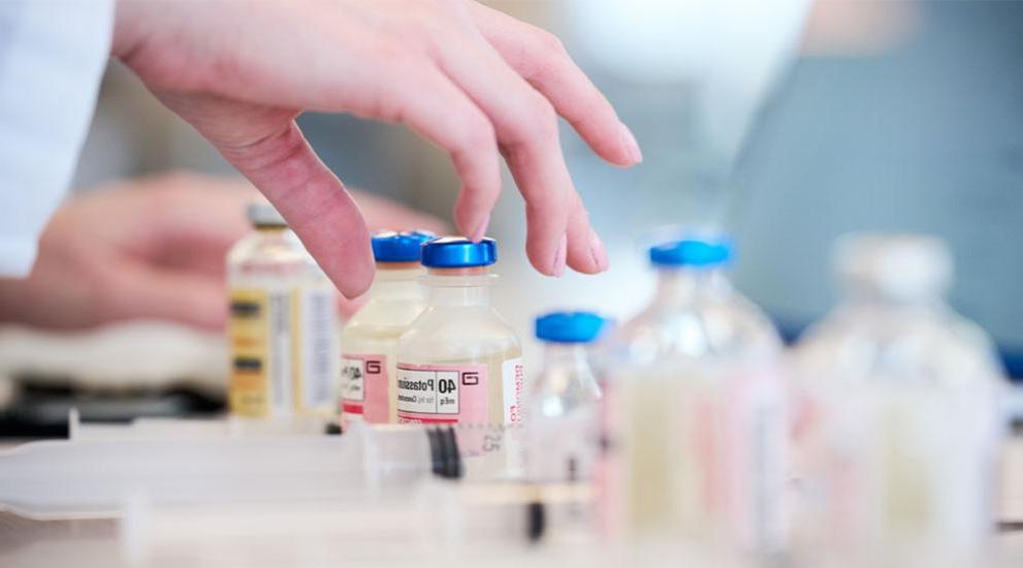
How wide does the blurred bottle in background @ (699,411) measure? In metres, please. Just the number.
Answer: 0.038
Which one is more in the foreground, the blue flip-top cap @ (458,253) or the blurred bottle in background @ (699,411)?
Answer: blurred bottle in background
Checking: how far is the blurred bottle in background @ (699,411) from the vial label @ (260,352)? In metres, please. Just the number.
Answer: 0.253
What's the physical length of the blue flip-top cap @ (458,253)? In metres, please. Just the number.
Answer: 0.020
